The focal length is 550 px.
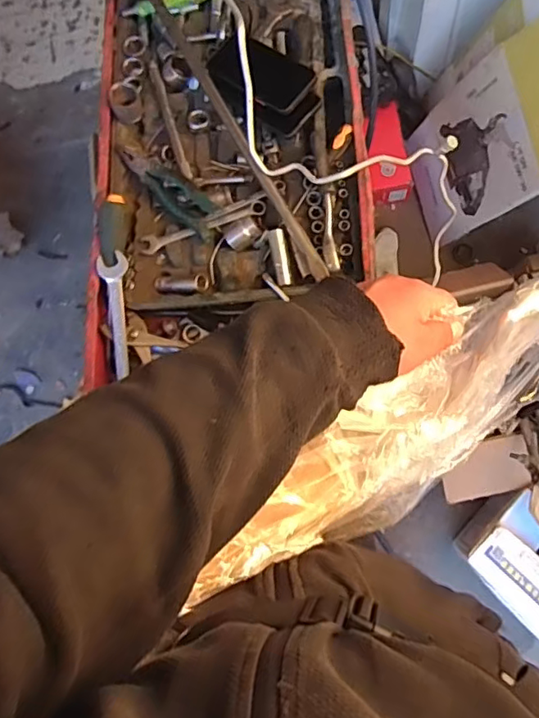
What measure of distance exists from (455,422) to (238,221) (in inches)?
17.33

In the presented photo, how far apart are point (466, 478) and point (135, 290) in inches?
32.70

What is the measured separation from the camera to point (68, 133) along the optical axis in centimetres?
166.1

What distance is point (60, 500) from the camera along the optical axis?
30.6cm

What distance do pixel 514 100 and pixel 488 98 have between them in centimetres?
7.0

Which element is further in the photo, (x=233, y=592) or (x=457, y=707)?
(x=233, y=592)

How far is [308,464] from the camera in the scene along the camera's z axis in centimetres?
42.2

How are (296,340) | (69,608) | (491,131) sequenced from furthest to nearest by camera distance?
1. (491,131)
2. (296,340)
3. (69,608)

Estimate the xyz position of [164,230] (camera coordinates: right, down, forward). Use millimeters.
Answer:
(-144, -187, 787)

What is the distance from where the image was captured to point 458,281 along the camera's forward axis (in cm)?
130.9

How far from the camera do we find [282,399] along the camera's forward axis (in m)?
0.37

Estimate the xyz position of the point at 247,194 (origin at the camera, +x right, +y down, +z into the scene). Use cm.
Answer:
(-2.8, -24.1, 77.9)

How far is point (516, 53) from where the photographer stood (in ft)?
3.40

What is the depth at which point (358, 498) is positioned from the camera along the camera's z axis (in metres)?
0.41

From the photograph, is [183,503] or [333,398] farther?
[333,398]

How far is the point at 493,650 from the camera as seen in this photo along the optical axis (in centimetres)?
40.0

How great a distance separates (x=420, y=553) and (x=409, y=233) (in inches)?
33.22

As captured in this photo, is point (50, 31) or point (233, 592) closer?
point (233, 592)

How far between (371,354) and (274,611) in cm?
18.1

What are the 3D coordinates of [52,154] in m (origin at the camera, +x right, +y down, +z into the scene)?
(-0.631, -0.619, 1.672)

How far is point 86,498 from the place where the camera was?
0.31 m

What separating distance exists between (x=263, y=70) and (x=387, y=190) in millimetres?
742

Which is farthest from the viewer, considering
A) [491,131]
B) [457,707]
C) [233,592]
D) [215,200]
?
[491,131]
